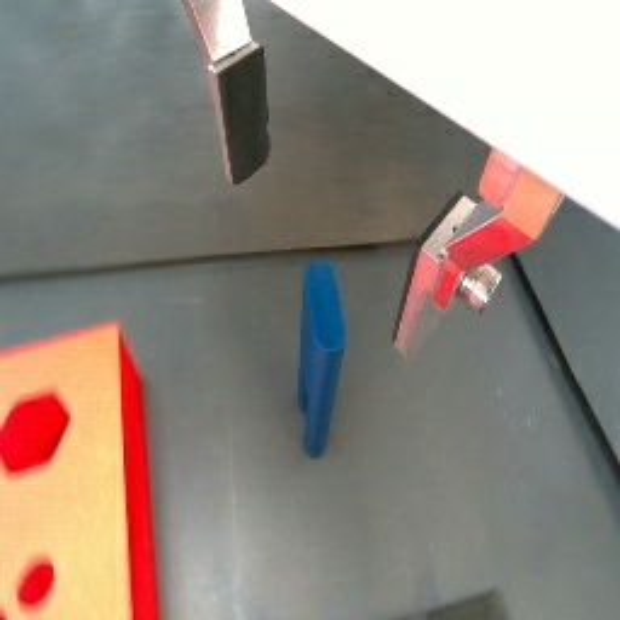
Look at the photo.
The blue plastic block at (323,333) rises 10 cm from the work surface.
